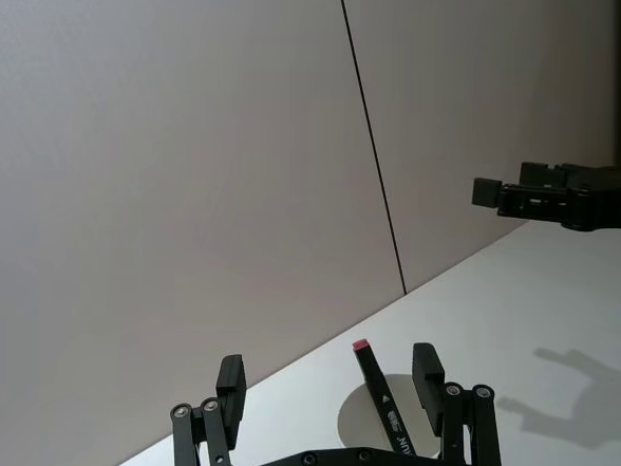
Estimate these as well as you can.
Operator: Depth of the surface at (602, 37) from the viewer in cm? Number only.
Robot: 72.8
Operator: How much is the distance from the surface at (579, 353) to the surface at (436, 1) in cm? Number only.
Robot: 46.7
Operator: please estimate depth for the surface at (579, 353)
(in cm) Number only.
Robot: 45.6
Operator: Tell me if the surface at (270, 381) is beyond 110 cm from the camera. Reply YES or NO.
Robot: NO
